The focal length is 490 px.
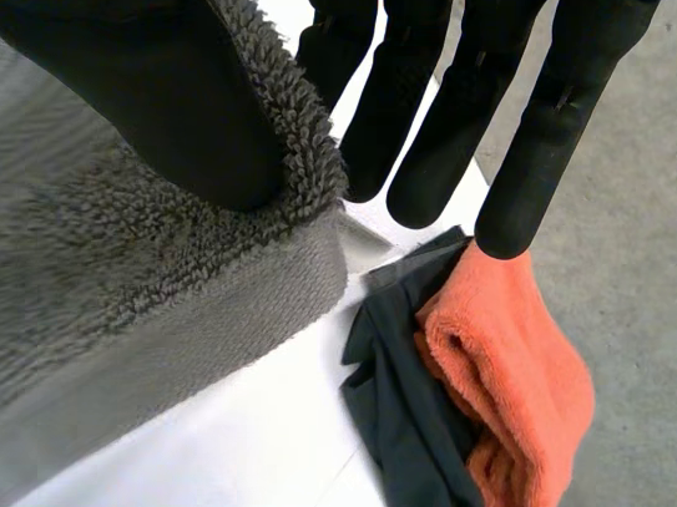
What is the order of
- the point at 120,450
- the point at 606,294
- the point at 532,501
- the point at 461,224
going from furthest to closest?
the point at 606,294, the point at 461,224, the point at 532,501, the point at 120,450

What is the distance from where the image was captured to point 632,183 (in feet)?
2.29

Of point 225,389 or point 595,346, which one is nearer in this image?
point 225,389

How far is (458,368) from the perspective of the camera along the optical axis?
1.207 feet

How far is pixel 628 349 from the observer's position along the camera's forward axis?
830 mm

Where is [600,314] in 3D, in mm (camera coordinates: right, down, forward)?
(452, 105, 833)

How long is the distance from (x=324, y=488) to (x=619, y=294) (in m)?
0.66

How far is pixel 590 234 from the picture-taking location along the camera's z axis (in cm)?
77.7

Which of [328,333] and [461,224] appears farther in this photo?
[461,224]

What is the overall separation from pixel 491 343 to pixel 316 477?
0.505 ft

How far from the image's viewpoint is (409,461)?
1.209 ft

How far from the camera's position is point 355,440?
1.193 ft

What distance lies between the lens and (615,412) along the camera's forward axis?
0.91m

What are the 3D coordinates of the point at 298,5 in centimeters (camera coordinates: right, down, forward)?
(-4.0, -24.9, 48.6)

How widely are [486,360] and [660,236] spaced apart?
1.711ft

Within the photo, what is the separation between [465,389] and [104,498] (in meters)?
0.25

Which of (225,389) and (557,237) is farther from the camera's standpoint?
(557,237)

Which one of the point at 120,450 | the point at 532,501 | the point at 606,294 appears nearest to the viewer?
the point at 120,450

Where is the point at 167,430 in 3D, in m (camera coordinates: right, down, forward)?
(-0.093, 0.097, 0.272)

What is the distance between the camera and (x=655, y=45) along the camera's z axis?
1.955 ft

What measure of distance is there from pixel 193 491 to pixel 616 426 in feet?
2.98

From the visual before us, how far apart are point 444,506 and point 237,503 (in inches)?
6.39

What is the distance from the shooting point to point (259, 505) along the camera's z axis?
0.30m
